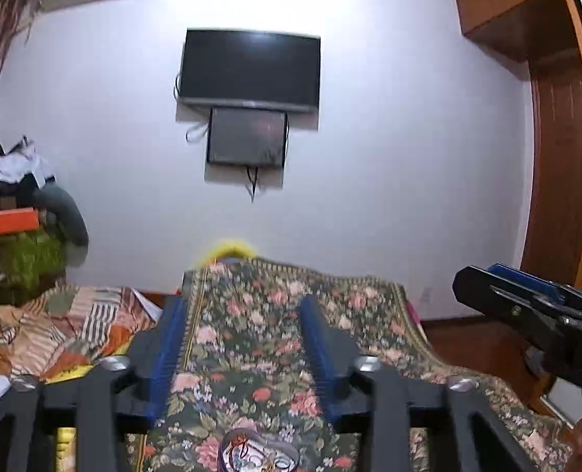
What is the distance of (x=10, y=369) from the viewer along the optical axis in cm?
49.7

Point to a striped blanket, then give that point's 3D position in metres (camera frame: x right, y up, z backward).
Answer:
(77, 330), at (-0.686, -0.323, -0.839)

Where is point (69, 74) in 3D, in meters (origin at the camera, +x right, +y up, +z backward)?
(-1.270, 0.960, -1.355)

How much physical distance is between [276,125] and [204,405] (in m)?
1.387

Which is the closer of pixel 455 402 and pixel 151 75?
pixel 455 402

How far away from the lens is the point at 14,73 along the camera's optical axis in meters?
1.258

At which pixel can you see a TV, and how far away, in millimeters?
[250,69], 1475 millimeters

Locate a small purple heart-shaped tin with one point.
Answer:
[258,465]

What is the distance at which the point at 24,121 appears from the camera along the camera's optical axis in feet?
4.403

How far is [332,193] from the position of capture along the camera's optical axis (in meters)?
1.726

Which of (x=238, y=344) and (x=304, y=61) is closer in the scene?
(x=238, y=344)

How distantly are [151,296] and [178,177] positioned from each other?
29.26 inches

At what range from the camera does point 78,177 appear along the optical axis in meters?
1.482

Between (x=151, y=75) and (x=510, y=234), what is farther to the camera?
(x=510, y=234)

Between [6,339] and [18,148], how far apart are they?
1216 mm

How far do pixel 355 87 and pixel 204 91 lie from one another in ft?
2.726

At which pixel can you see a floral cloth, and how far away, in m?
[253,345], 0.742 m

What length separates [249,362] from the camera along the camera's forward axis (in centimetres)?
66.8

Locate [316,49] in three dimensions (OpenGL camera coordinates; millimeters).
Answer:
(168, 993, -1502)

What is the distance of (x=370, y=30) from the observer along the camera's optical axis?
62.20 inches

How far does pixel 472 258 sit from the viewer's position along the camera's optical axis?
1.962m

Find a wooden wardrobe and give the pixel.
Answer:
(563, 123)
